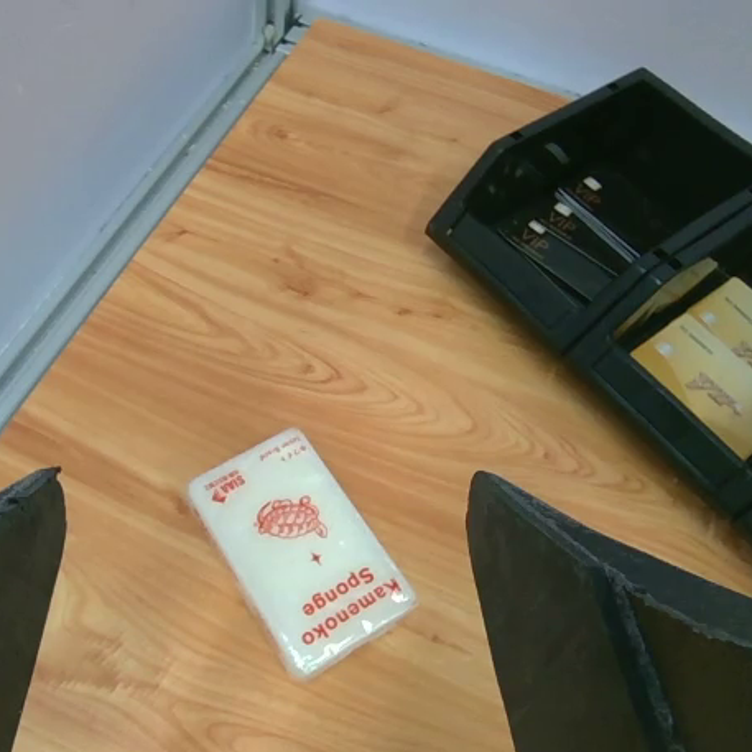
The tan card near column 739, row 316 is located 0.437 m from the end effector's fingertips.
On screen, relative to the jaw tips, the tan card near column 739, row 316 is higher.
